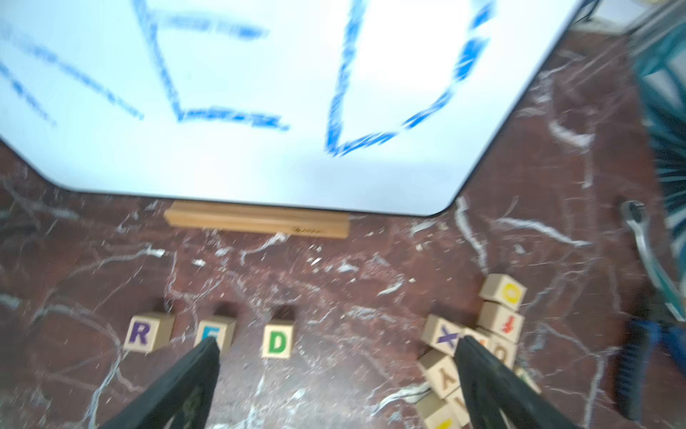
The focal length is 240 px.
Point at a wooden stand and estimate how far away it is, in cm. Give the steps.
Position in the image: (189, 213)
Edges: (165, 212), (349, 225)
Size in the image = √((349 - 165)² + (225 - 212)²) = 184 px
Actual size ≈ 19.1 cm
Depth = focal length · actual size / size in the image = 240 · 19.1 / 184 = 24.9 cm
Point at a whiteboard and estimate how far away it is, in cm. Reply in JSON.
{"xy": [339, 104], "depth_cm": 17.8}
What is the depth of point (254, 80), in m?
0.167
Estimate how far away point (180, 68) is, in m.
0.162
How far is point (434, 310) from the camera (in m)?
0.301
